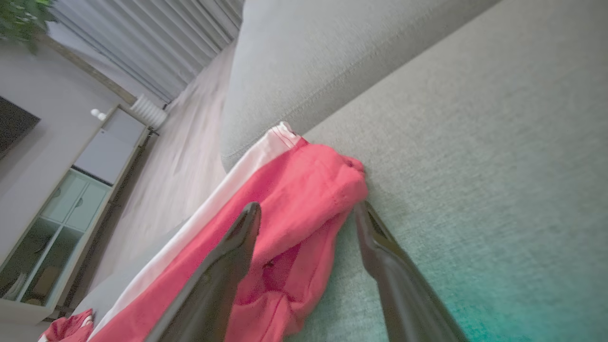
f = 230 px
(1) The cabinet @ (62, 223) and the spot at pixel (555, 17): which of them is farther from the lens?
Solution: cabinet @ (62, 223)
(2) Find the distance between the spot at pixel (125, 66) and the camera. I need it in inches. Number only.
Solution: 118.2
(3) Checking: how far is the spot at pixel (555, 17) from the cabinet @ (62, 223)? I need it in inches. Number only.
Solution: 93.3
(4) Which is closer: the spot at pixel (111, 248), the spot at pixel (511, 126)?
Solution: spot at pixel (511, 126)
(5) In terms of depth, which comes first from the camera: the spot at pixel (317, 90) or the spot at pixel (467, 52)?
Solution: spot at pixel (467, 52)
(6) What depth does the camera see the spot at pixel (554, 312) at? I need it in inches. Number only.
Solution: 2.9
